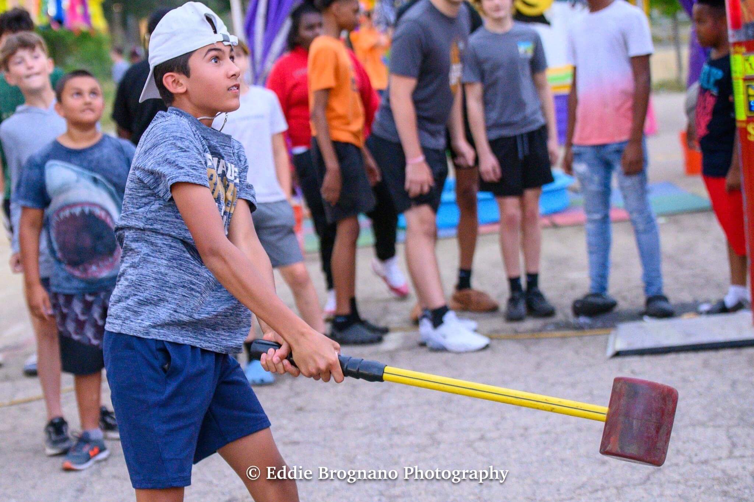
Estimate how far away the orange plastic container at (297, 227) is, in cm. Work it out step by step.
Edge pixels: (297, 203), (302, 251)
Actual size: about 33.8 cm
Apparent size = sqrt((302 - 297)^2 + (251 - 203)^2) = 48 px
Focal length: about 1630 px
Distance = focal length * actual size / apparent size = 1630 * 33.8 / 48 = 1147.8 cm
